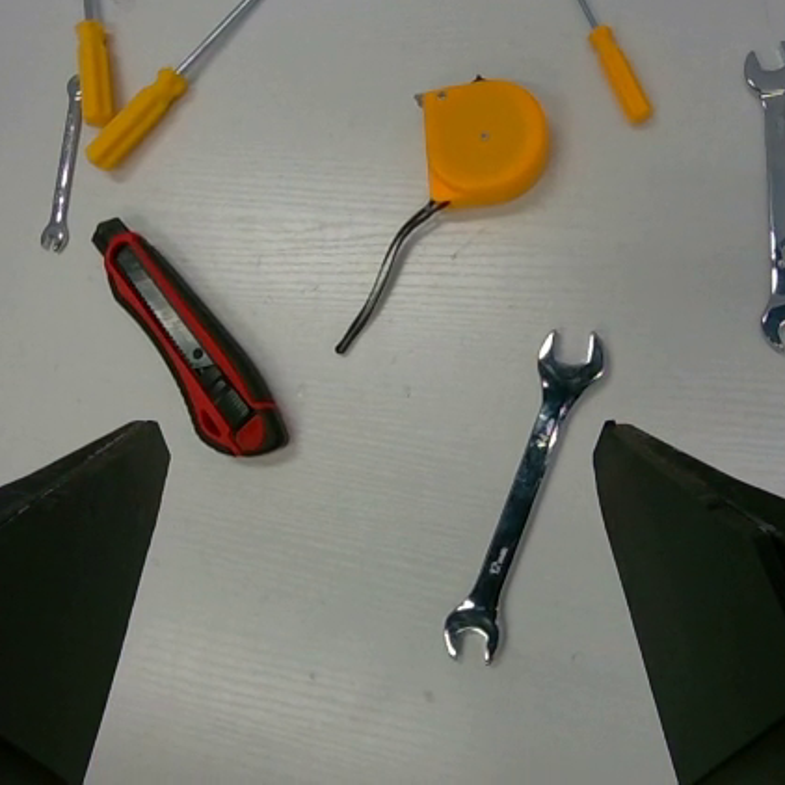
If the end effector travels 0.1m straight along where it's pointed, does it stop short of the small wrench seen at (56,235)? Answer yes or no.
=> yes
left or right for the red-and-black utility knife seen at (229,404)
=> left
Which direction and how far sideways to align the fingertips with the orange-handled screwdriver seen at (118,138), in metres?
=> left: 0.142
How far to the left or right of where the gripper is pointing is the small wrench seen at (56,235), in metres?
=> left: 0.183
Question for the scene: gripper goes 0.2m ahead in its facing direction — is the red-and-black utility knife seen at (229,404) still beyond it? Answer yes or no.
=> no
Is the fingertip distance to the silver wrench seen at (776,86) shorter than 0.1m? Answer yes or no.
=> no
